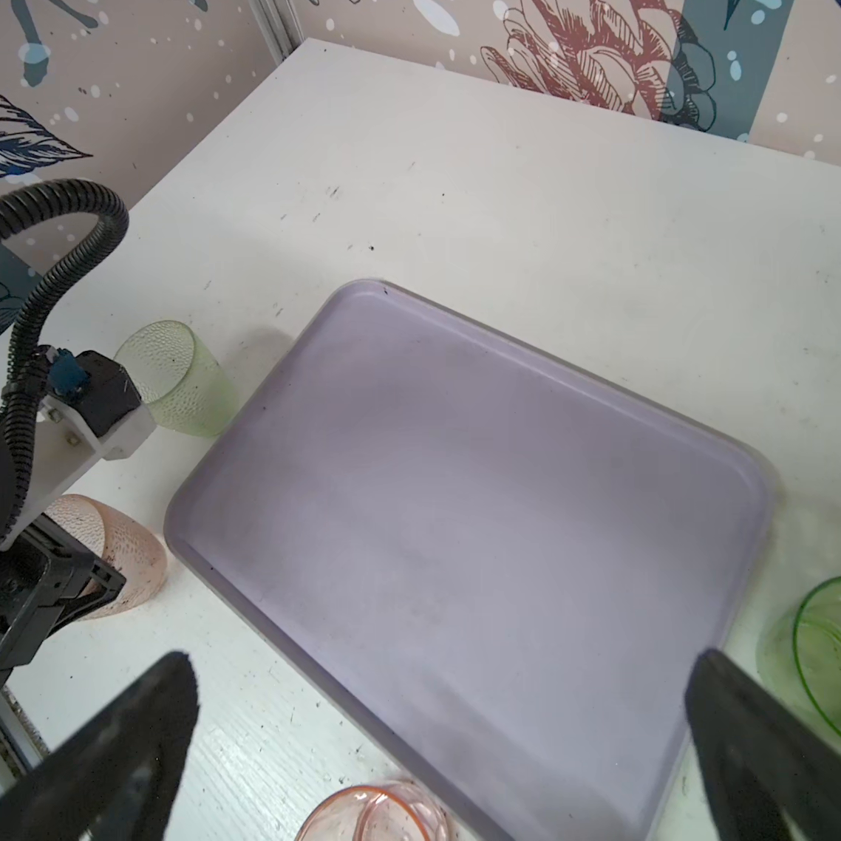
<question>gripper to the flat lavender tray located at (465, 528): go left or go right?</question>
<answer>Right.</answer>
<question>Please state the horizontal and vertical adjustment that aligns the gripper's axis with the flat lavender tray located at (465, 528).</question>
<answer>Right by 1.9 cm, down by 15.6 cm.</answer>
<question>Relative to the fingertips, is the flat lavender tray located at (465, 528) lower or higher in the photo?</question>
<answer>Higher.</answer>
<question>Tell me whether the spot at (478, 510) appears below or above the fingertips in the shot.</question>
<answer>Above.</answer>
